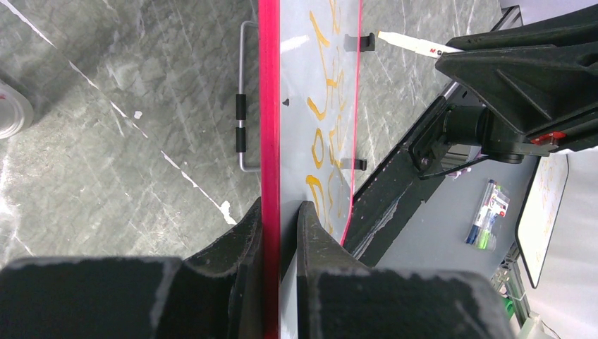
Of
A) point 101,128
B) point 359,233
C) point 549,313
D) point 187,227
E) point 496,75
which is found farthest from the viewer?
point 549,313

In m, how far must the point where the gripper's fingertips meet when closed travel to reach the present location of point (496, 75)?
0.165

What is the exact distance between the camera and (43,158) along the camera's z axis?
0.790 ft

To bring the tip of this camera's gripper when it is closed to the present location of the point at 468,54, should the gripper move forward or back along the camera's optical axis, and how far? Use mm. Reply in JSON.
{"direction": "forward", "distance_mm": 50}

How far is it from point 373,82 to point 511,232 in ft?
1.922

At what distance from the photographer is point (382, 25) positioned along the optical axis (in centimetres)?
40.7

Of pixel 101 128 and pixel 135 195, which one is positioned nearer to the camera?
pixel 101 128

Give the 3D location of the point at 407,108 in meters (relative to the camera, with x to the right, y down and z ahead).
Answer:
(0.167, -0.096, 0.463)

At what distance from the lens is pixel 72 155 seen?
250 mm

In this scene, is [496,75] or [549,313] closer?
[496,75]

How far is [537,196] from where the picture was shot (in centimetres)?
74.0

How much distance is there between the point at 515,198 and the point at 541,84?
639mm

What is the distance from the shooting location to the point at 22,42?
22.3 cm

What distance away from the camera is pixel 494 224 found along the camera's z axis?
2.195ft

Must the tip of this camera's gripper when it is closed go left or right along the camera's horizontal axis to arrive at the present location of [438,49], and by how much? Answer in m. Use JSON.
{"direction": "right", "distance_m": 0.105}

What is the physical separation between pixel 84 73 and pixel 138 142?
0.223ft

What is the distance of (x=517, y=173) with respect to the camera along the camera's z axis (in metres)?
0.697

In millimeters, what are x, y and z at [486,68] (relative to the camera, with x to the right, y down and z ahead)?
(123, -67, 197)

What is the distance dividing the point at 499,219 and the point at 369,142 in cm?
45.6

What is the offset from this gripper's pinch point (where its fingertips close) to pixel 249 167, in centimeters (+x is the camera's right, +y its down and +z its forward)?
(-4.8, -2.2, 19.0)

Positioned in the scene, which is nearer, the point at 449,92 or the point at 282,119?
the point at 282,119

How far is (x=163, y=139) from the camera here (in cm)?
28.6

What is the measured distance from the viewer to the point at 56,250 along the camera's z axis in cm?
25.6

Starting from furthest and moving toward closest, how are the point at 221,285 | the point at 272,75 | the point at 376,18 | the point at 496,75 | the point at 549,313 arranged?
the point at 549,313
the point at 376,18
the point at 496,75
the point at 272,75
the point at 221,285

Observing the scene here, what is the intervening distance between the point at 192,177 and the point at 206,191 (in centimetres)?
2.1

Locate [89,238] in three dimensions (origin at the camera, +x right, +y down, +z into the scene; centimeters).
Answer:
(-18.5, 5.9, 26.8)

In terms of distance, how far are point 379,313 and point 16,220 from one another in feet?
1.025
